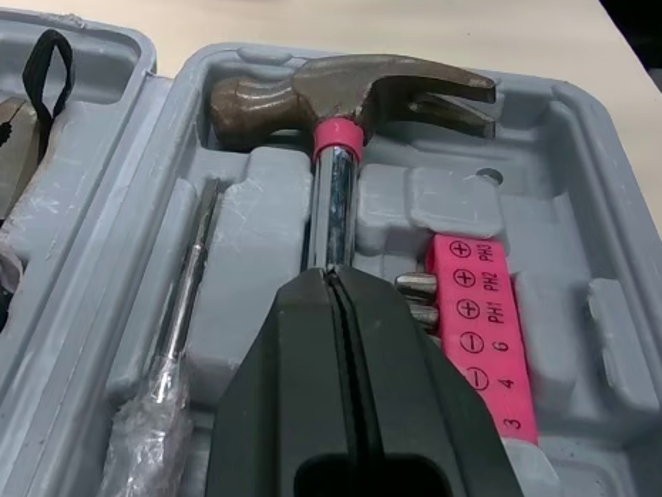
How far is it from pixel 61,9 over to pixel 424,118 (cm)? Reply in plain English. The distance of pixel 61,9 from pixel 424,118 is about 14.9 cm.
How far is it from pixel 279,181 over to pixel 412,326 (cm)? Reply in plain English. The distance of pixel 279,181 from pixel 412,326 is about 6.9 cm.
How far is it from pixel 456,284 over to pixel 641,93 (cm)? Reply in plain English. The distance of pixel 456,284 from pixel 641,93 is about 13.5 cm.
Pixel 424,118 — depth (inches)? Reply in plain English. The depth of pixel 424,118 is 5.8 in.
